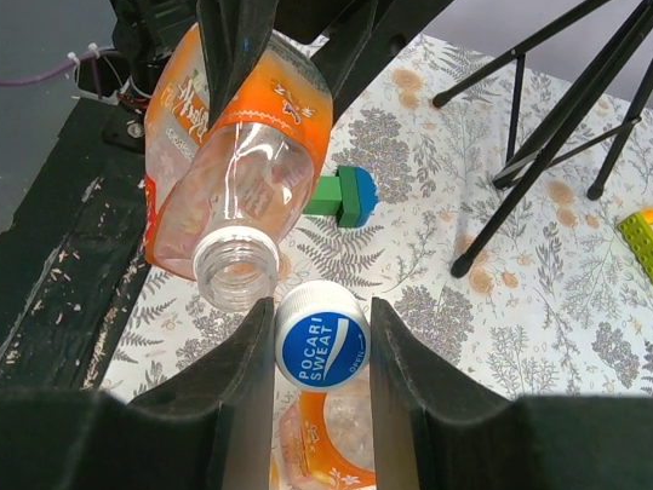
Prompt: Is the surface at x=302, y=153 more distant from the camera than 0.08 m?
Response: Yes.

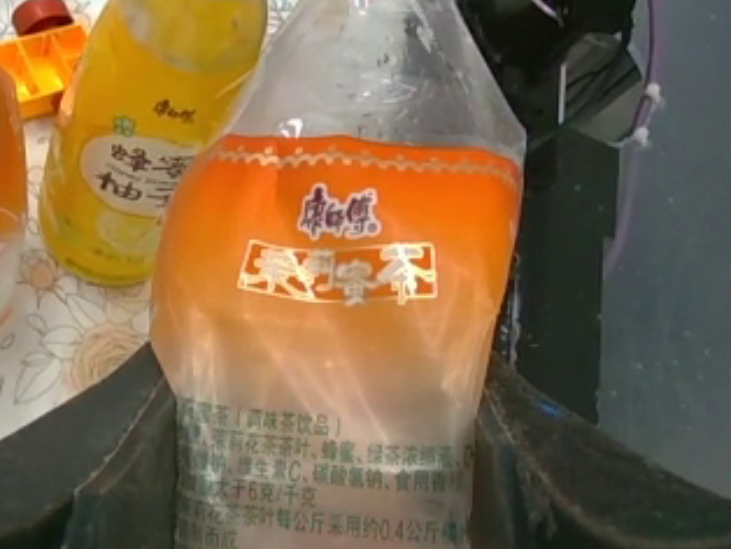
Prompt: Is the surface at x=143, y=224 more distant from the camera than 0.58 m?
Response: No.

